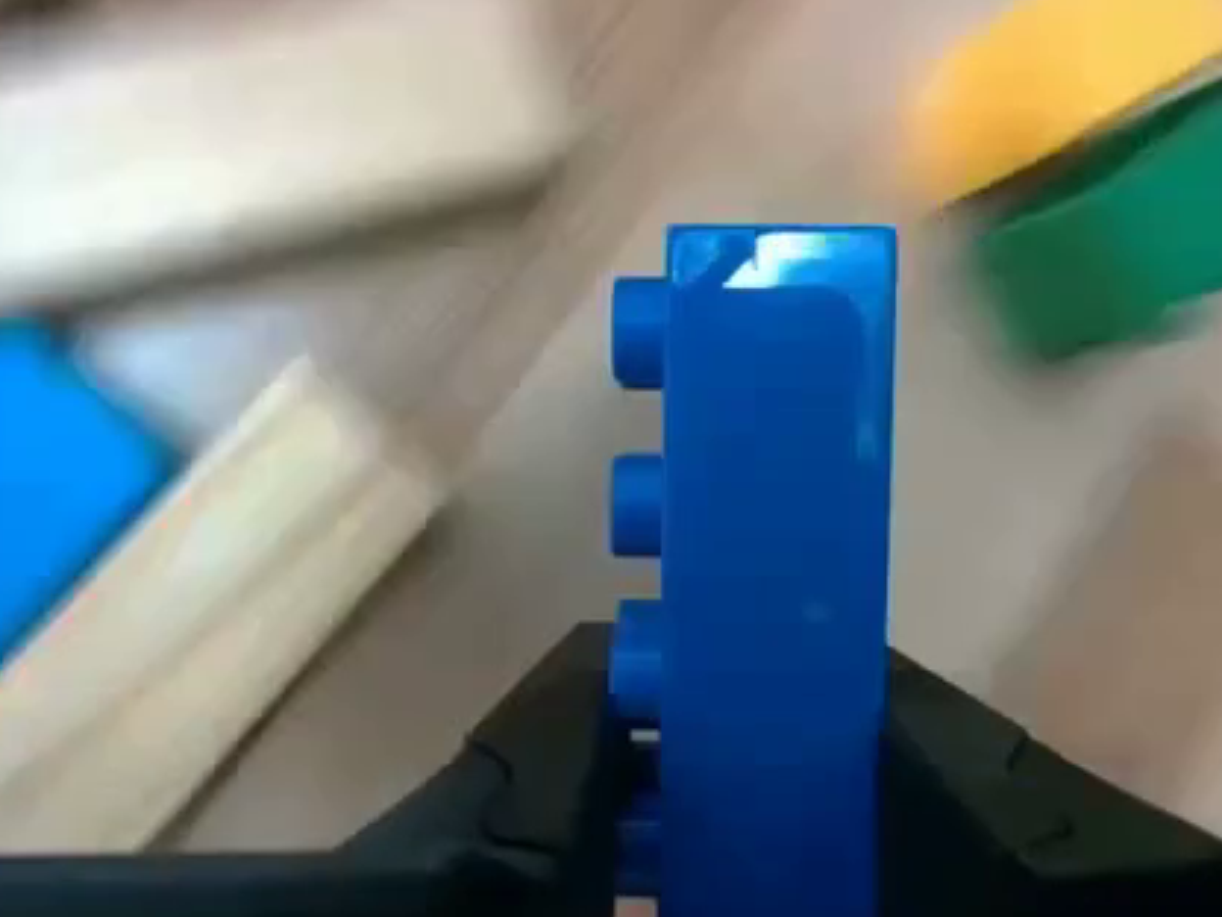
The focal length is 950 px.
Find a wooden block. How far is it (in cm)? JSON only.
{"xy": [69, 762], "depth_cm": 10.6}
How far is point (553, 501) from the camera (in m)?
0.135
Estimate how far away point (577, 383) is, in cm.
13.6
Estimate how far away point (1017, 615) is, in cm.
15.8
